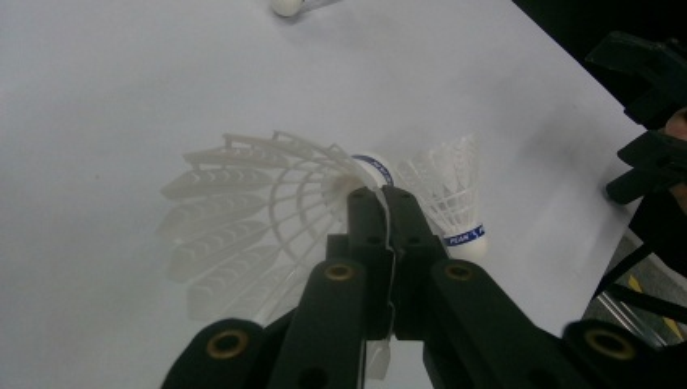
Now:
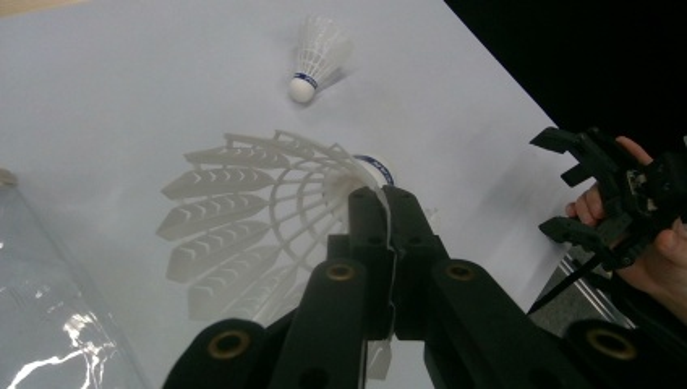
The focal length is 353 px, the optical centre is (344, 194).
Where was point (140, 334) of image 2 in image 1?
[3, 303]
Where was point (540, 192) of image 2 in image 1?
[587, 148]
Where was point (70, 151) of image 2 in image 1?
out of view
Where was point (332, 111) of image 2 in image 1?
[326, 33]
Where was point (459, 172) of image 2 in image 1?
[488, 117]
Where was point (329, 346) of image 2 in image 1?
on the gripper
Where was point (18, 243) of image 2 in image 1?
out of view
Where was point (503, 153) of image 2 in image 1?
[538, 101]
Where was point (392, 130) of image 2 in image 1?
[403, 62]
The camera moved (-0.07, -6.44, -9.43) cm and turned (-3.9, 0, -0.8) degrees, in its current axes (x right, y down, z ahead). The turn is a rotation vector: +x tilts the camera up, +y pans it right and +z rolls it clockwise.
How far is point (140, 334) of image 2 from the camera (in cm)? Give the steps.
Match in image 1: (3, 303)
Lens distortion: small
Without the rotation = (3, 303) rotated by (3.9, 0, 0.8) degrees = (8, 273)
Parallax in x = 8 - 140 = -132 px
Pixels from centre = 8 - 344 = -336 px
Depth = (focal length · move right - pixels from centre · move ahead) / parallax = (353 · (-0.07) - (-336) · (-9.43)) / (-132) = (-24.71 - 3168.48) / (-132) = -3193.19 / (-132) = 24.2 cm
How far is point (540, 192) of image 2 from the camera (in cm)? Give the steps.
Match in image 1: (587, 148)
Lens distortion: small
Without the rotation = (587, 148) rotated by (3.9, 0, 0.8) degrees = (590, 127)
Parallax in y = 127 - 192 = -65 px
Pixels from centre = 127 - 194 = -67 px
Depth = (focal length · move down - pixels from centre · move ahead) / parallax = (353 · (-6.44) - (-67) · (-9.43)) / (-65) = (-2273.32 - 631.81) / (-65) = -2905.13 / (-65) = 44.7 cm
